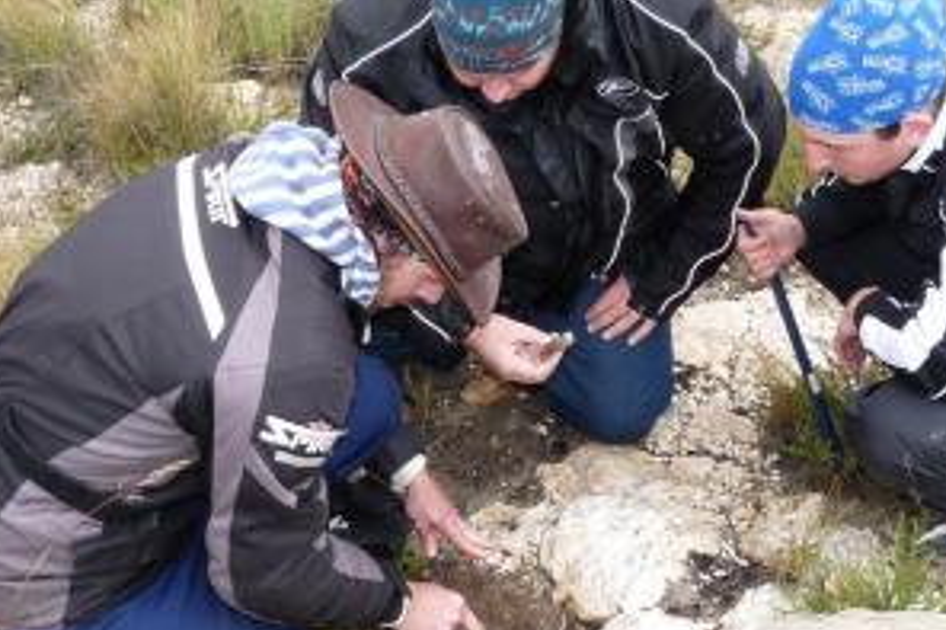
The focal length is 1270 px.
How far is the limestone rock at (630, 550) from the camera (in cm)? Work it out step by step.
Endpoints: (538, 551), (718, 550)
Real size ~ 39.1 cm
Size in the image = sqrt((718 - 538)**2 + (551 - 550)**2) = 180 px
Distance from the camera = focal length * real size / size in the image = 1270 * 39.1 / 180 = 275.9 cm
